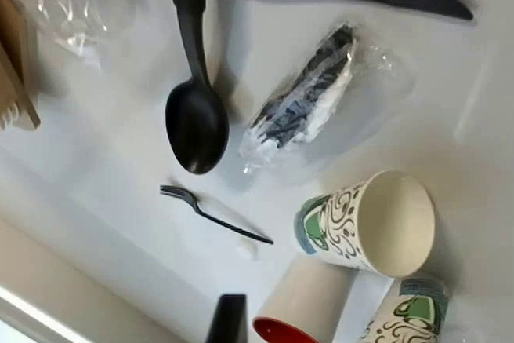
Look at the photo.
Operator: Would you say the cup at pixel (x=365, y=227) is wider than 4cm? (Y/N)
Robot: Y
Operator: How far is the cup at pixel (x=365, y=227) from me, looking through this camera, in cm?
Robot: 45.8cm
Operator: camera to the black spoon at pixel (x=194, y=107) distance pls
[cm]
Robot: 49.9cm
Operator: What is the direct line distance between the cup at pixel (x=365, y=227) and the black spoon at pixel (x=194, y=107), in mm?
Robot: 182mm
